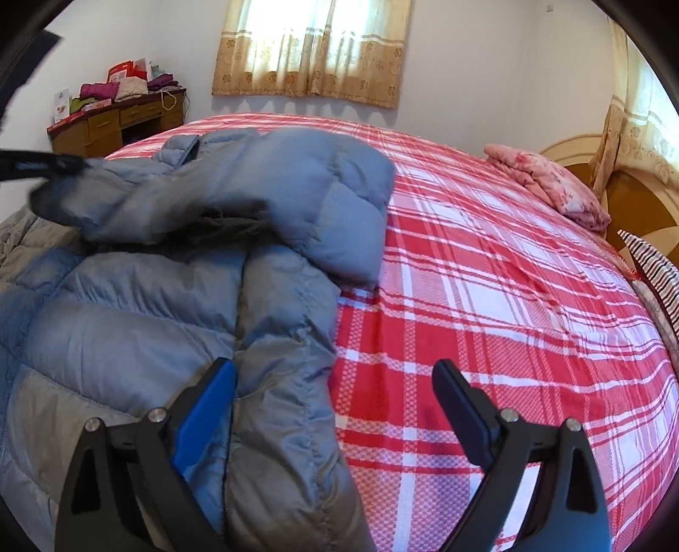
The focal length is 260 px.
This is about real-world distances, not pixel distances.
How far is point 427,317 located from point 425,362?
39 millimetres

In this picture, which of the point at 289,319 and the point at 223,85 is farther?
the point at 223,85

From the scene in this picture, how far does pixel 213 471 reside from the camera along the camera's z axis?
7.3 centimetres

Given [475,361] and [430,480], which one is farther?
[475,361]

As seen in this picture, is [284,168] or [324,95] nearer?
[284,168]

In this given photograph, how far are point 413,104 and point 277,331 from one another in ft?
6.902

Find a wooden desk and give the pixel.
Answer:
(114, 119)

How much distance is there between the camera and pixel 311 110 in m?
1.682

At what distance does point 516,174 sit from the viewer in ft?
2.478

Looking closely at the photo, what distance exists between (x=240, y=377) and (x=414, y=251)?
0.641 ft

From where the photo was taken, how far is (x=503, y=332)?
168mm

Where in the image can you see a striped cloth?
(657, 271)

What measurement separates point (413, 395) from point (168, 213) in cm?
16.9

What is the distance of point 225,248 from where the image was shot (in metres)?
0.132

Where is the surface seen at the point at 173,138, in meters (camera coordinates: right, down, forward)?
(-0.270, -0.260, 0.331)

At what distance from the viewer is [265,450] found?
0.247 ft

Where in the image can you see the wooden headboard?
(628, 204)

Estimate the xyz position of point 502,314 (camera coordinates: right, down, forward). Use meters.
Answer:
(0.145, 0.021, 0.184)

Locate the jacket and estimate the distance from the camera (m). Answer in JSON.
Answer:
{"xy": [169, 297], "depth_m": 0.109}

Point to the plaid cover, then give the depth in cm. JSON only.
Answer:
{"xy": [488, 297], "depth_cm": 19.7}

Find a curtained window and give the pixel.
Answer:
(314, 46)

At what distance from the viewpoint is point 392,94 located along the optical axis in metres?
1.471

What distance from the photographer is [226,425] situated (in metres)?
0.088
